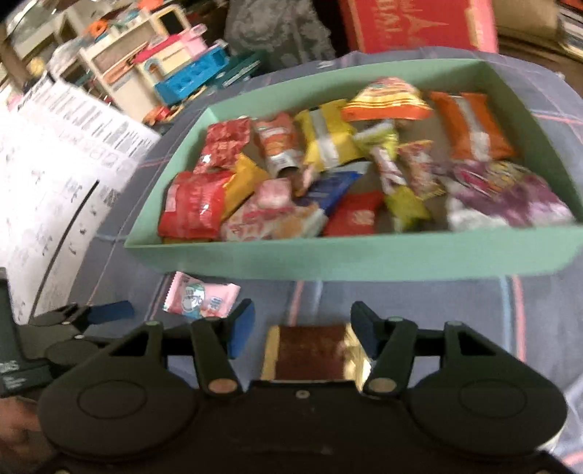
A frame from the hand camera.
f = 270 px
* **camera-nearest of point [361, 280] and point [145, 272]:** point [361, 280]
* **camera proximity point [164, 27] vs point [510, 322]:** point [510, 322]
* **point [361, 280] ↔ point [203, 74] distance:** 90.8 centimeters
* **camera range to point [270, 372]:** 16.9 centimeters
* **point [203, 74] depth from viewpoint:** 75.9 centimeters
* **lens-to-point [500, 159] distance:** 18.4 centimeters
